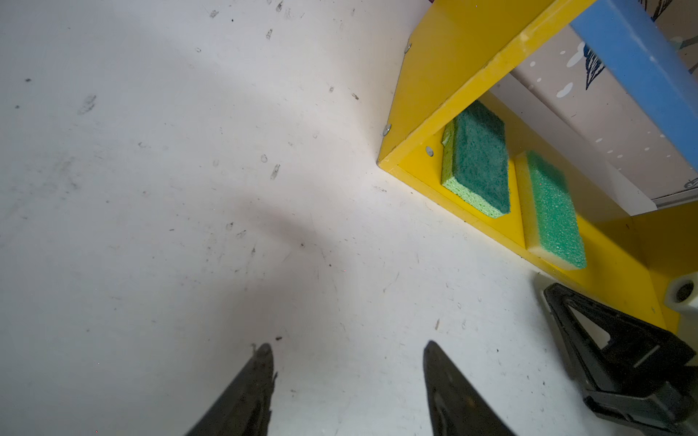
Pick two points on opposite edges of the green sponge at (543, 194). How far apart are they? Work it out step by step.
True span ≈ 12.2 cm
Endpoints: (535, 152), (559, 267)
Span in pixels = √((559 − 535)² + (267 − 152)²) = 117 px
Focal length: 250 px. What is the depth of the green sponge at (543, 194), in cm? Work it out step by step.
Distance = focal length × true span / span in pixels = 250 × 12.2 / 117 = 26.1 cm
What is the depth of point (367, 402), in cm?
14.5
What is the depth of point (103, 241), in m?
0.114
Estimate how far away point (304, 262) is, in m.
0.154
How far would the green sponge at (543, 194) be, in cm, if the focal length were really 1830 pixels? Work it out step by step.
Distance = focal length × true span / span in pixels = 1830 × 12.2 / 117 = 190.8 cm
